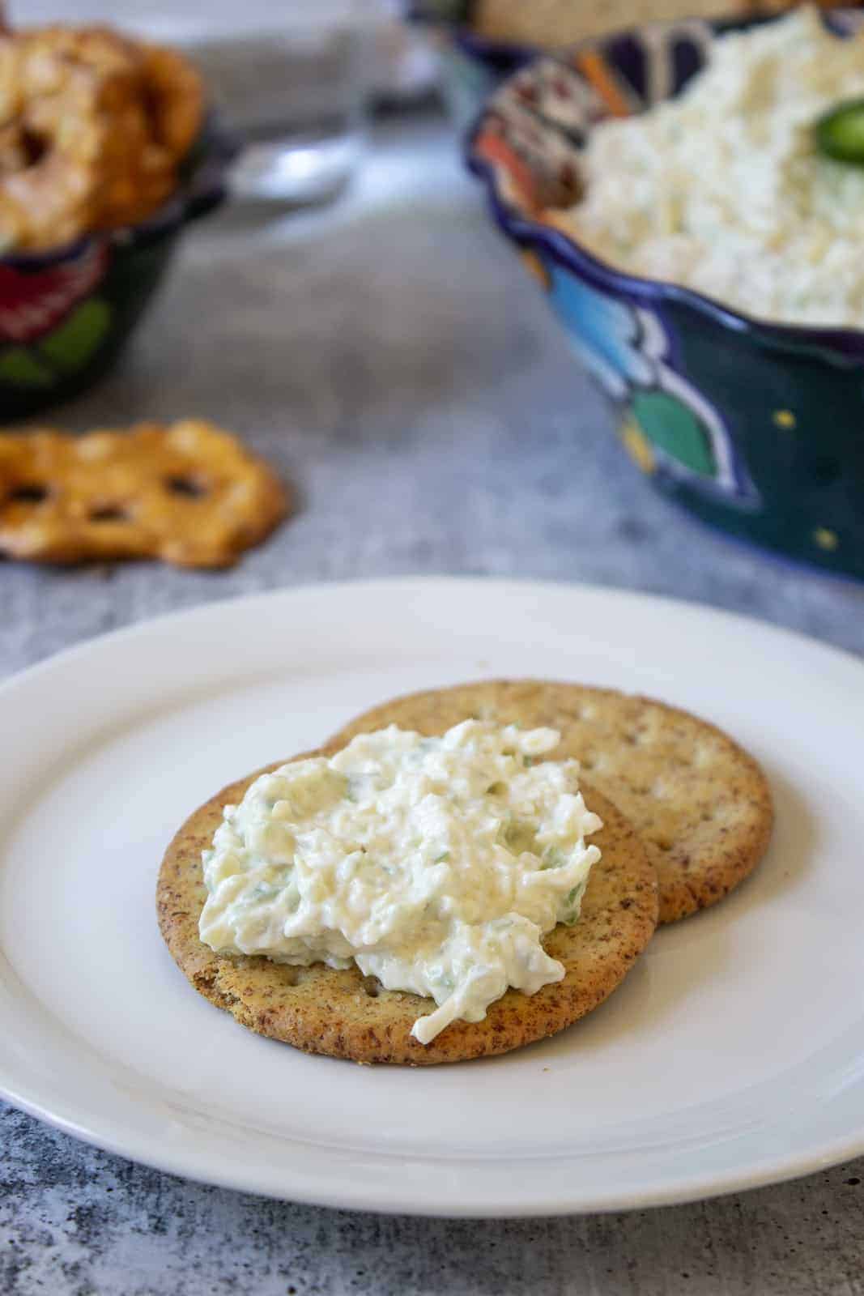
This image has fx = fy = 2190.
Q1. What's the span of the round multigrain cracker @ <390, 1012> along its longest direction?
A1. Around 64 millimetres

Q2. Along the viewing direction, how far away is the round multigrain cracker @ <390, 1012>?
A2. Around 293 millimetres

